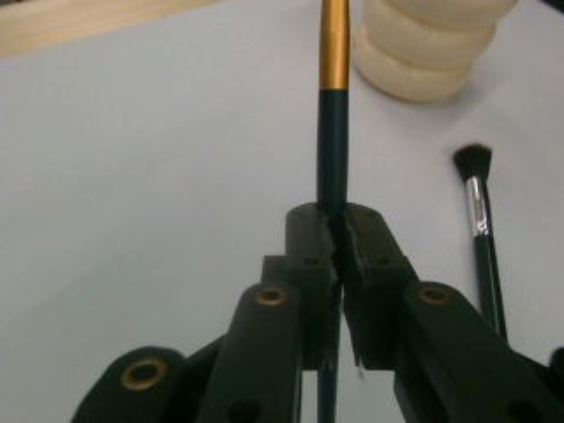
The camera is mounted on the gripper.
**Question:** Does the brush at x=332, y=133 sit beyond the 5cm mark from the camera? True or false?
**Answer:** True

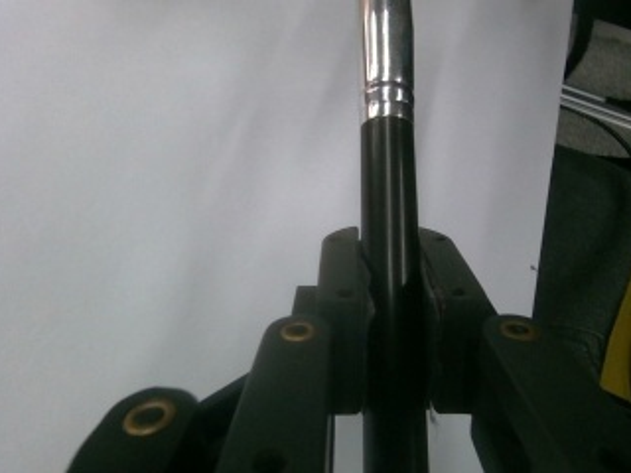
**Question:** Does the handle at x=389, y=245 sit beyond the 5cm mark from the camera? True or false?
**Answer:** True

